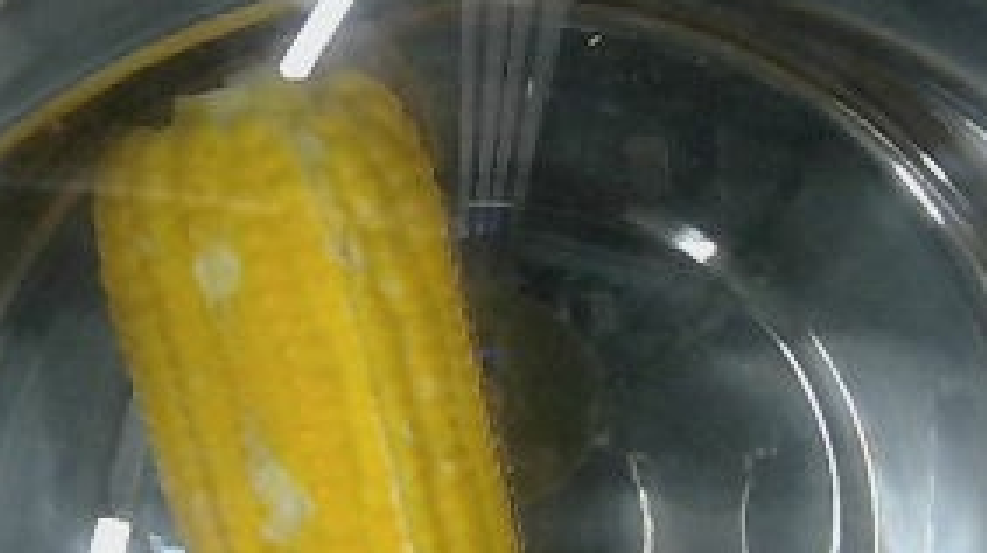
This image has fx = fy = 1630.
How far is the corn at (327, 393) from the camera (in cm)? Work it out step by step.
Actual size: about 4.8 cm
Endpoints: (155, 446), (469, 350)
Apparent size = sqrt((469 - 155)^2 + (446 - 350)^2) = 328 px
Depth = focal length * actual size / apparent size = 1630 * 4.8 / 328 = 23.9 cm
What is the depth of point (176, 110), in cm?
21.7
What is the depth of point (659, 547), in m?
0.301
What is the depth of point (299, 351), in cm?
23.0
